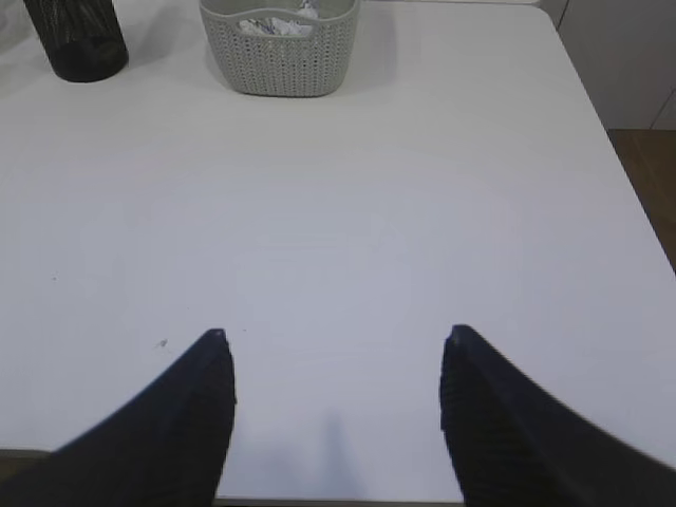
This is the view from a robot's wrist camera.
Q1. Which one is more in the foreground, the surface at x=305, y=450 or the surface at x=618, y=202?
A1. The surface at x=305, y=450

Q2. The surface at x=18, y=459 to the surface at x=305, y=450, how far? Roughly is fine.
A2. 172 millimeters

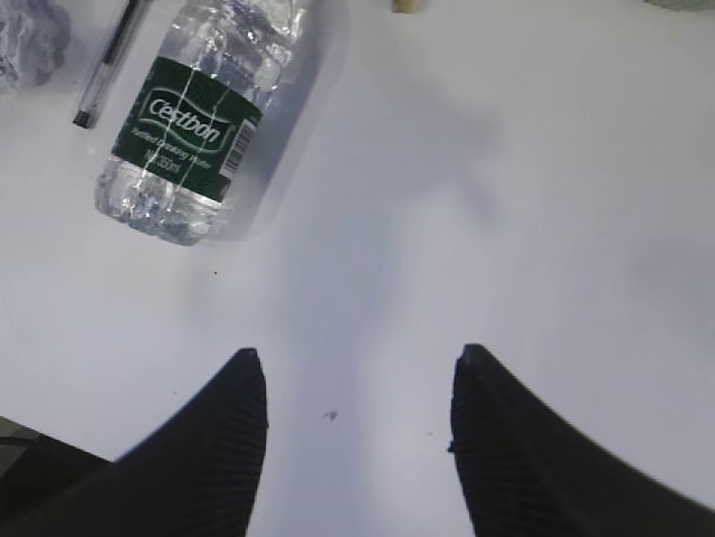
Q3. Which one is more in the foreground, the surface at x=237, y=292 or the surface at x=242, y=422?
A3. The surface at x=242, y=422

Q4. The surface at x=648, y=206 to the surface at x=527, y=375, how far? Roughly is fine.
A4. 117 millimeters

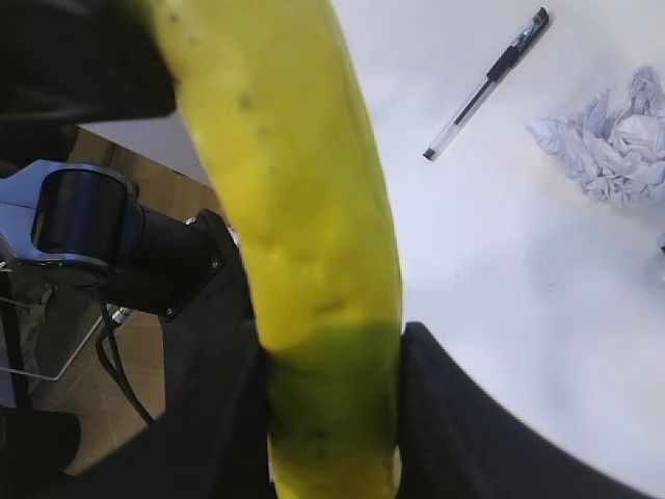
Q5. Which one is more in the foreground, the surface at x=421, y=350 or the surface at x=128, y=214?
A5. The surface at x=421, y=350

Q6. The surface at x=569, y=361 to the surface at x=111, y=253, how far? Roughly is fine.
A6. 363 millimeters

